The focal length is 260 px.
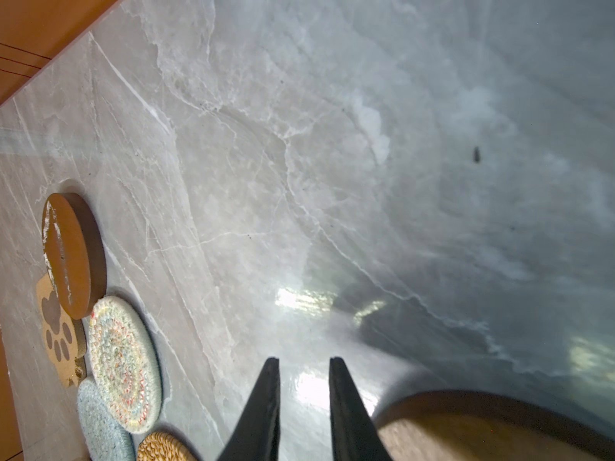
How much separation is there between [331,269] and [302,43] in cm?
8.6

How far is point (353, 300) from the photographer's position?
0.105 m

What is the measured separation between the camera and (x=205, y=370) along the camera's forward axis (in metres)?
0.164

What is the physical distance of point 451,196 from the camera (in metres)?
0.082

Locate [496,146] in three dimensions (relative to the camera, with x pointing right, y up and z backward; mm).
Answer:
(55, 23, -74)

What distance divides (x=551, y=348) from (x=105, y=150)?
27.0 centimetres

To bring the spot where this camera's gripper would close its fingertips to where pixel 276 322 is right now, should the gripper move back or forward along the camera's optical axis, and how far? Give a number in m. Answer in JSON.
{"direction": "forward", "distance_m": 0.032}

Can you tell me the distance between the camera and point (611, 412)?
2.74 inches

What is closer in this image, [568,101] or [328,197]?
[568,101]

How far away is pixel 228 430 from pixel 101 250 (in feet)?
0.557

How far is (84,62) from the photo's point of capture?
0.647ft

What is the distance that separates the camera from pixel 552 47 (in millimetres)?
65

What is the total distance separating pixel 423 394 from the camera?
0.095m

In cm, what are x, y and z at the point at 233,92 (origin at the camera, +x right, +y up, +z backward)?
(-3.6, 6.2, -12.3)

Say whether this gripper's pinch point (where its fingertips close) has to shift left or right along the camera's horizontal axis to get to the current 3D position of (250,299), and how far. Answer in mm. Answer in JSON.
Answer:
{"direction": "left", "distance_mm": 29}

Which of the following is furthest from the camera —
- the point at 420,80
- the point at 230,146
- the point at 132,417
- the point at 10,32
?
the point at 10,32

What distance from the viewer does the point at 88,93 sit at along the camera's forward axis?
0.200 m

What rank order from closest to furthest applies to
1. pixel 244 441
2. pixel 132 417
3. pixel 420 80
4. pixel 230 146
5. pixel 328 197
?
pixel 244 441 < pixel 420 80 < pixel 328 197 < pixel 230 146 < pixel 132 417

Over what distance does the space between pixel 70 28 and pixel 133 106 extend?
5.74 inches

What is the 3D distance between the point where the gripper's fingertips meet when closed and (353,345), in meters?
0.023

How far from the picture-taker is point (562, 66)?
0.213ft

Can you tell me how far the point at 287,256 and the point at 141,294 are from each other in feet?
0.464

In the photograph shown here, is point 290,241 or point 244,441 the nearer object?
point 244,441

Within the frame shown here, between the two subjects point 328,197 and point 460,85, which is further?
point 328,197

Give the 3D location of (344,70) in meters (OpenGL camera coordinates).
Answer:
(0.014, 0.056, -0.094)

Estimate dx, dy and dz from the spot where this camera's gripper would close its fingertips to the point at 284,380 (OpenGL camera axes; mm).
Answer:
(-11, -21, -34)

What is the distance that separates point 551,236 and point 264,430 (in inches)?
3.52
